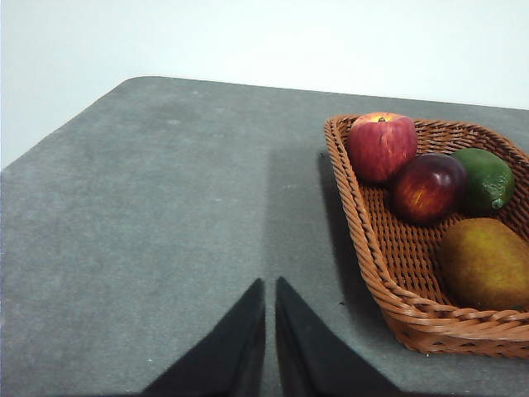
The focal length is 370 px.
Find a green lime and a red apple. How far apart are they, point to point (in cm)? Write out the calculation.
Green lime: pixel (489, 190), depth ≈ 33.4 cm
Red apple: pixel (383, 138), depth ≈ 36.3 cm
Offset in the image plane ≈ 9.9 cm
Depth offset = 36.3 − 33.4 = 2.9 cm
Straight-line distance = √(offset in the image plane² + depth offset²) = √(9.9² + 2.9²) = 10.3 cm
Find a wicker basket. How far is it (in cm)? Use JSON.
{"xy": [395, 251], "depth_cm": 31.2}
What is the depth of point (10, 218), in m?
0.323
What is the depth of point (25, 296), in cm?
25.5
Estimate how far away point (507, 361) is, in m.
0.243
